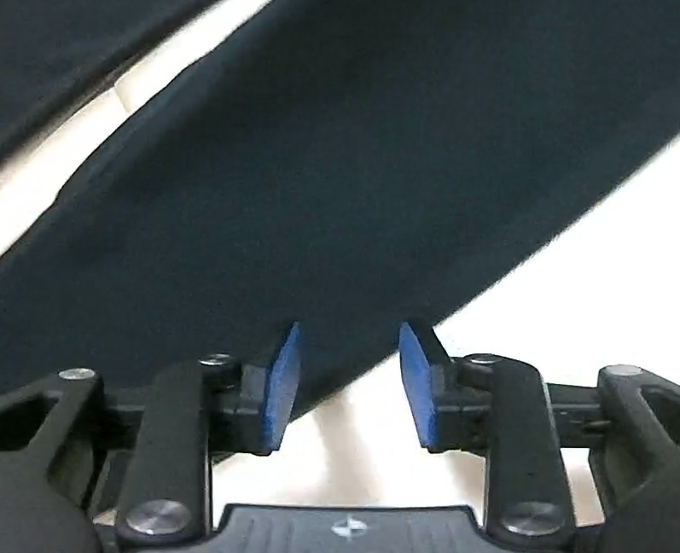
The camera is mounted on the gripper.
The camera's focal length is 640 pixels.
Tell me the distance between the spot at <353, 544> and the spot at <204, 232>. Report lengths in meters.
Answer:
0.165 meters.
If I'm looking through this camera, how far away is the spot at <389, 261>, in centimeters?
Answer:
19.5 centimeters.
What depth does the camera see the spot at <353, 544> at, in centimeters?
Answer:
6.1 centimeters.
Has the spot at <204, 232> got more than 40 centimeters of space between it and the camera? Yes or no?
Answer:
No.
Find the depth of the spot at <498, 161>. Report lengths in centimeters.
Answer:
19.0 centimeters.
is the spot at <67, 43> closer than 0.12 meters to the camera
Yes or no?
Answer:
No.
